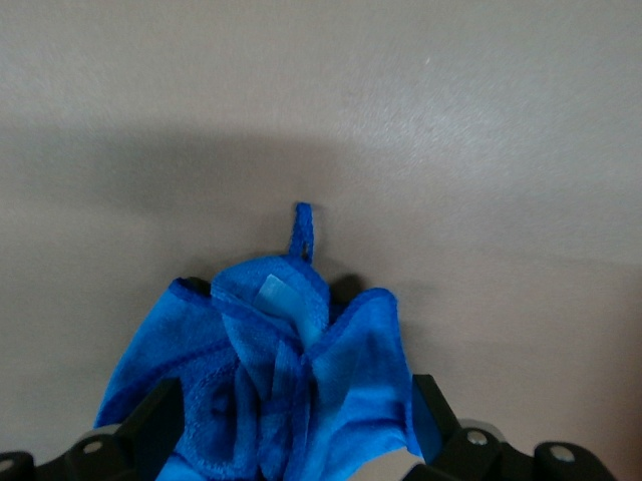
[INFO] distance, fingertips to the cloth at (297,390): 0.8 in
